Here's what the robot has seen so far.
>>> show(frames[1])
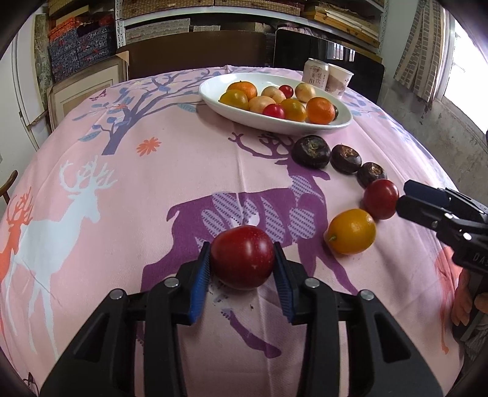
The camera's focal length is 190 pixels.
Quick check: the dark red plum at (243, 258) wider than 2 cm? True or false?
True.

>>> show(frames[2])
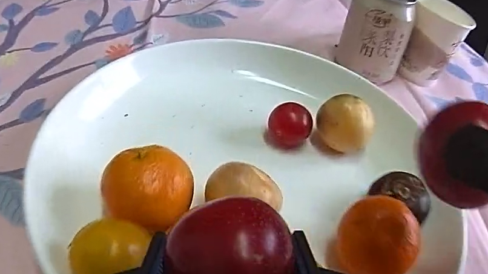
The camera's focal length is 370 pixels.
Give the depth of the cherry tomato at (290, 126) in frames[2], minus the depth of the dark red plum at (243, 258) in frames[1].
14.6 cm.

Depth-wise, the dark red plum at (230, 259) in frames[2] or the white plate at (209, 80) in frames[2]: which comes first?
The dark red plum.

